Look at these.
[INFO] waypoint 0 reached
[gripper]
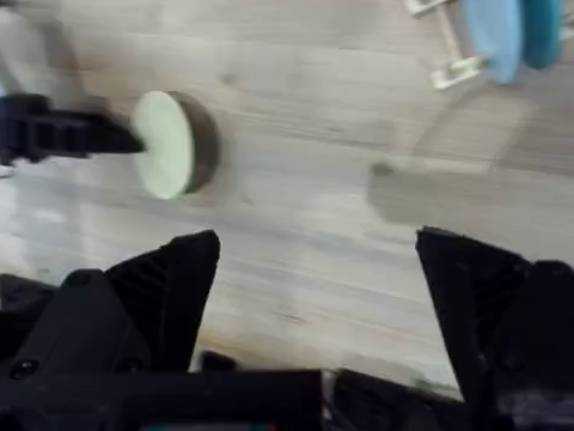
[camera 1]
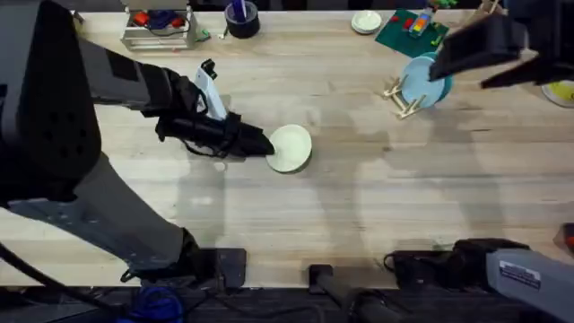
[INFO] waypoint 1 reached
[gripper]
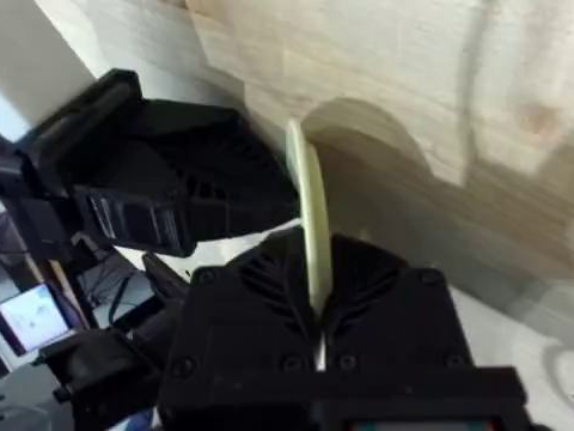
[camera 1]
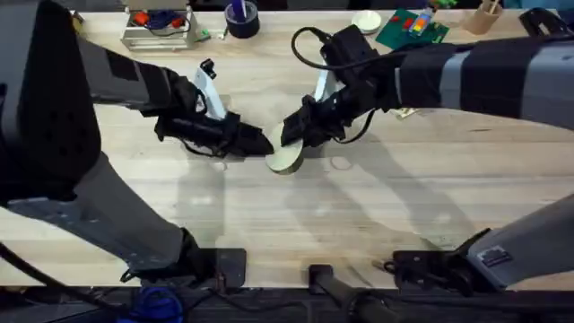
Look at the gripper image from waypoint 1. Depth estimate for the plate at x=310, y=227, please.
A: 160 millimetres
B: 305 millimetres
A
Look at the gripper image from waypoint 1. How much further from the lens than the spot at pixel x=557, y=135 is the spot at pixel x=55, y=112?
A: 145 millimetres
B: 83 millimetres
B
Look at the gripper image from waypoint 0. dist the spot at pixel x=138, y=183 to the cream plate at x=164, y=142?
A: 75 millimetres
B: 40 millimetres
A
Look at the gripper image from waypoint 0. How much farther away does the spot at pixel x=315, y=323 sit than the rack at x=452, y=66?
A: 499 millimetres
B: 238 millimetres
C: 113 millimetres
C
